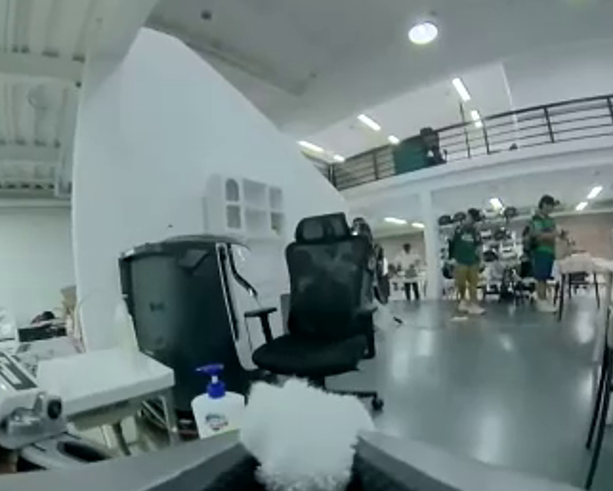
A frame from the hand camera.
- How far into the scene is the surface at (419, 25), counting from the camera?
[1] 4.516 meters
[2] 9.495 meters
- 1
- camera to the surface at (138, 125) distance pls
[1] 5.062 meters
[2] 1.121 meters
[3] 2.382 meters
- 3
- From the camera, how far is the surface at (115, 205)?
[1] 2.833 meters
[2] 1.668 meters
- 2
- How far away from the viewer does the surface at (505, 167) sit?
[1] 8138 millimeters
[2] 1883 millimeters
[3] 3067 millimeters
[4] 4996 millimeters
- 4
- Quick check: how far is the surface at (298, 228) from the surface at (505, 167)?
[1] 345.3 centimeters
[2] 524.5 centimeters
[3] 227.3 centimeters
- 2
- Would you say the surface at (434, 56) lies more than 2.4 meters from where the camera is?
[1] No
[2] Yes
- 2
